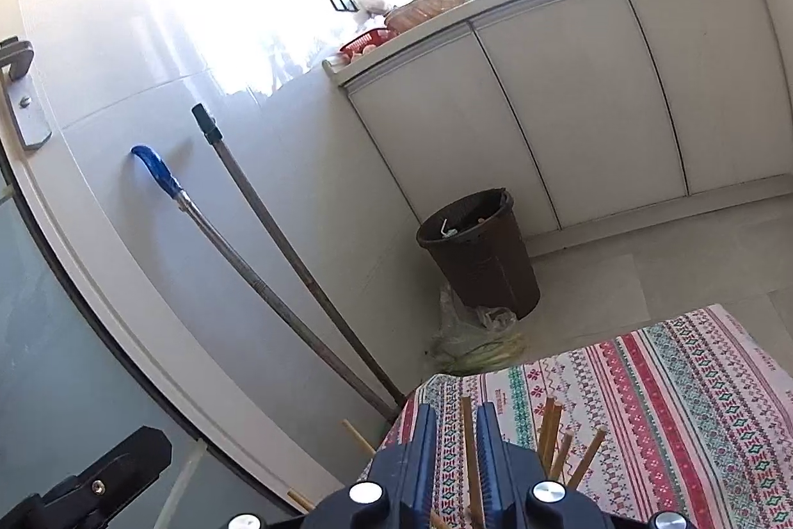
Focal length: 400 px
<question>need width of the dark bin</question>
<answer>Close to 21.5 cm.</answer>
